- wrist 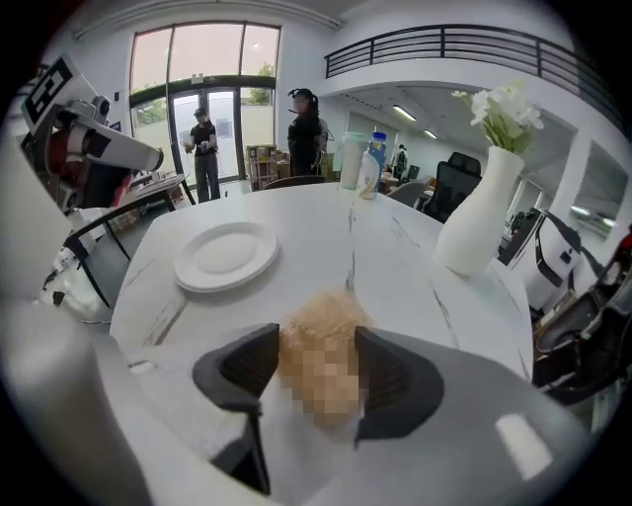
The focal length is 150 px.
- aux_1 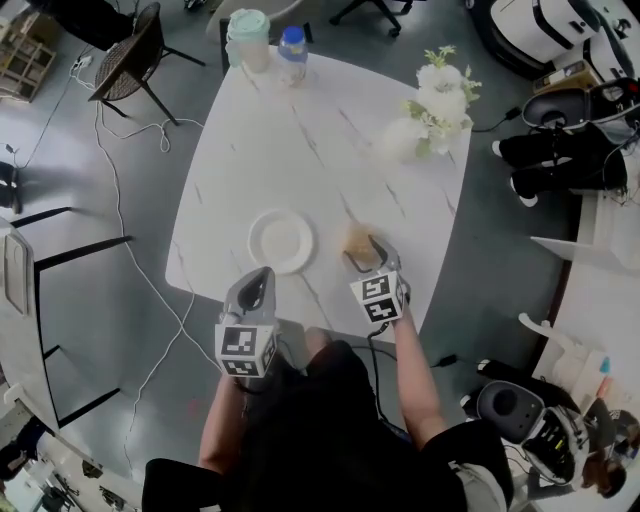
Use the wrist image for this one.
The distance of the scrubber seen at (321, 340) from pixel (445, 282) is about twenty-one centimetres.
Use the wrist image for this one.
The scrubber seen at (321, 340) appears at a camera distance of ten centimetres.
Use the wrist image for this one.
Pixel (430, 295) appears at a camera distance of sixteen centimetres.
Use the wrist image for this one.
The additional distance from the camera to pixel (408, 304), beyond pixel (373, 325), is two centimetres.
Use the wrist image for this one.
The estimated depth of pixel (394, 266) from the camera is twenty centimetres.
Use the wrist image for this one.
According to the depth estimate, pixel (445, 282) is eighteen centimetres from the camera.
